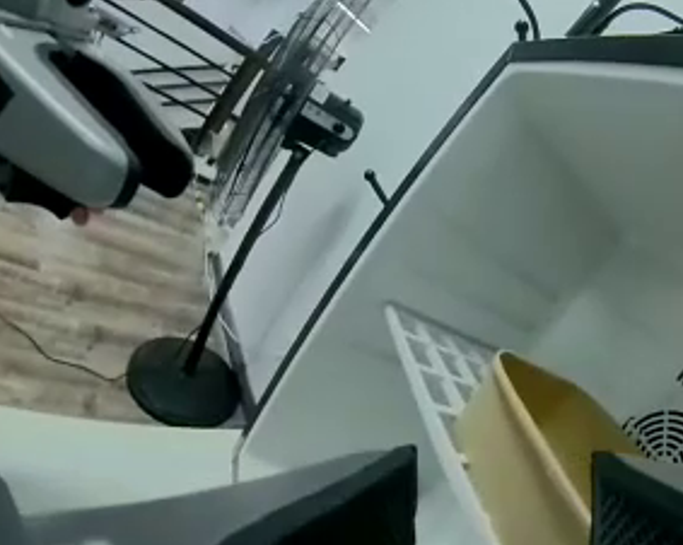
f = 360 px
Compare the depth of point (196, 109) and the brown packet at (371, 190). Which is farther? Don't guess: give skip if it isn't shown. skip
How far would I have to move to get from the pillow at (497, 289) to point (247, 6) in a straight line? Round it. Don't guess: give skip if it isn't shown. skip
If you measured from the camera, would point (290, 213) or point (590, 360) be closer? The nearer one is point (590, 360).
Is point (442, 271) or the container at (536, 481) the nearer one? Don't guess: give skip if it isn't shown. The container at (536, 481) is in front.
